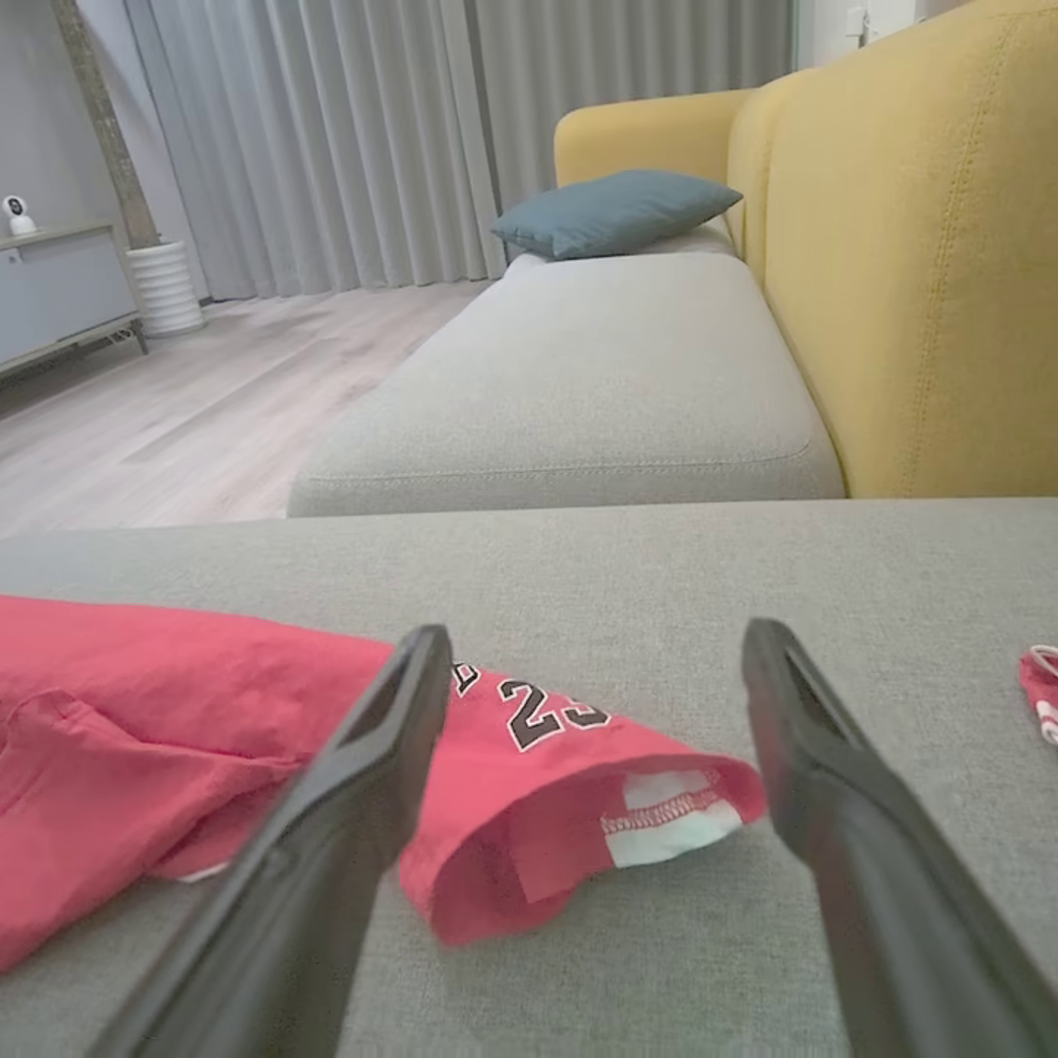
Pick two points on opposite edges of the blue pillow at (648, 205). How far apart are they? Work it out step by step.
Actual size ≈ 53.5 cm
Opposite edges: (507, 241), (726, 186)
Apparent size = √((726 - 507)² + (241 - 186)²) = 226 px
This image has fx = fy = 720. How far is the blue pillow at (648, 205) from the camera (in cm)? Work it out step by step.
Depth = focal length · actual size / apparent size = 720 · 53.5 / 226 = 170.4 cm
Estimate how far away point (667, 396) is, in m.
0.736
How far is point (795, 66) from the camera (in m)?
2.859
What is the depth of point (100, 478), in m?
1.729
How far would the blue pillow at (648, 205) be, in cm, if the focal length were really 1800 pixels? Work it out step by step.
Depth = focal length · actual size / apparent size = 1800 · 53.5 / 226 = 426.1 cm
